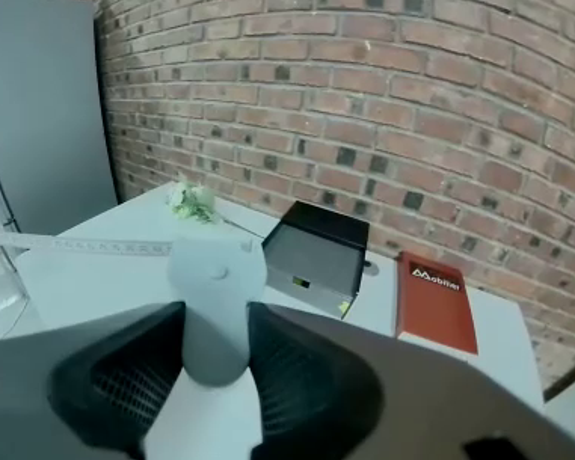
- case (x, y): column 209, row 305
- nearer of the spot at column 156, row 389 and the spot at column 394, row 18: the spot at column 156, row 389
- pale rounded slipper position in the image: not in the image
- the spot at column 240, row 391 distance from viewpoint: 12.1 inches
